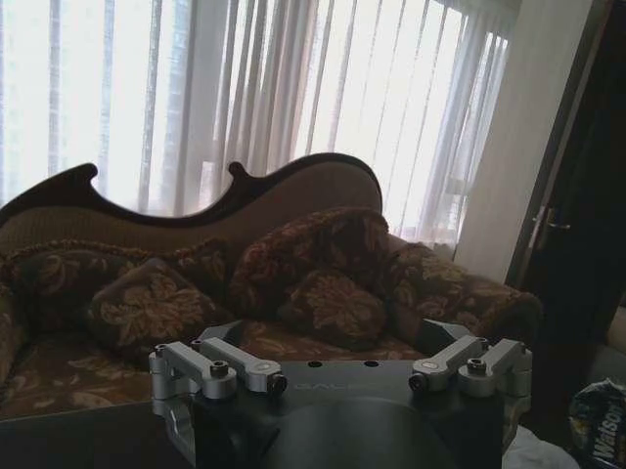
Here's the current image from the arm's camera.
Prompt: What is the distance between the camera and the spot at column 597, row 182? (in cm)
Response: From the viewpoint of this photo, the spot at column 597, row 182 is 205.8 centimeters away.

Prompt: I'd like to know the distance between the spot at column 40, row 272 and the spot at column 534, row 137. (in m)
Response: In the real scene, the spot at column 40, row 272 and the spot at column 534, row 137 are separated by 2.355 meters, point to point.

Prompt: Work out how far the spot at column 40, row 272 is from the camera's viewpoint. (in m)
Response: Relative to the camera, the spot at column 40, row 272 sits at a depth of 1.167 meters.

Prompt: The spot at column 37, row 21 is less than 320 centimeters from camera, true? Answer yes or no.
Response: yes

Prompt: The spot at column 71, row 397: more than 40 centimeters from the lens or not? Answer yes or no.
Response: yes

